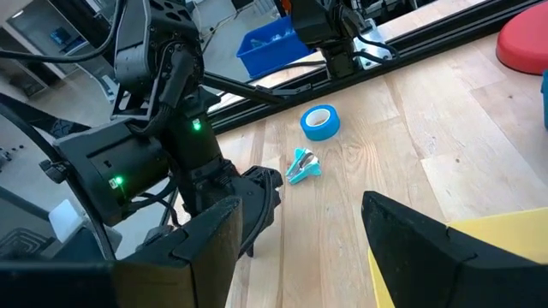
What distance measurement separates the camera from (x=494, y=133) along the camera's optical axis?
0.325 m

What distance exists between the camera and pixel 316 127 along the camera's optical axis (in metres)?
0.442

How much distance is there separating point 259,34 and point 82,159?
7.851 ft

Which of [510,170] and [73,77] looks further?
[73,77]

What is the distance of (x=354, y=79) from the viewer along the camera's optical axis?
1.660 ft

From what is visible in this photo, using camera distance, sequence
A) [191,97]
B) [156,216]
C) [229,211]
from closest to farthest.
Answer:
[229,211] < [191,97] < [156,216]

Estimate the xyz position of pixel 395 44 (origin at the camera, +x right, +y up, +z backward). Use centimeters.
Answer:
(22.2, 20.8, -51.0)

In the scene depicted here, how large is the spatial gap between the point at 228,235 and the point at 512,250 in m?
0.266

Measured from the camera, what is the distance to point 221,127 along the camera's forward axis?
605 mm

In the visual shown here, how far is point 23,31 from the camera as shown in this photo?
156.36 inches

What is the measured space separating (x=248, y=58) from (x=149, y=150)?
6.801 feet

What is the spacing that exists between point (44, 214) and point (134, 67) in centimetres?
112.9

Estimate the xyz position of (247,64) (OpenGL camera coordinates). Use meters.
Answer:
(-0.215, 0.728, -2.197)

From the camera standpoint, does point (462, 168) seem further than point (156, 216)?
No

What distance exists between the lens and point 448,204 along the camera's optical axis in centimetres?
29.5

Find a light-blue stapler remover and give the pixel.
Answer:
(301, 164)

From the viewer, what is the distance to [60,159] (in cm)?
20.3

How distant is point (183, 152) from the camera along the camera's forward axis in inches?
10.27
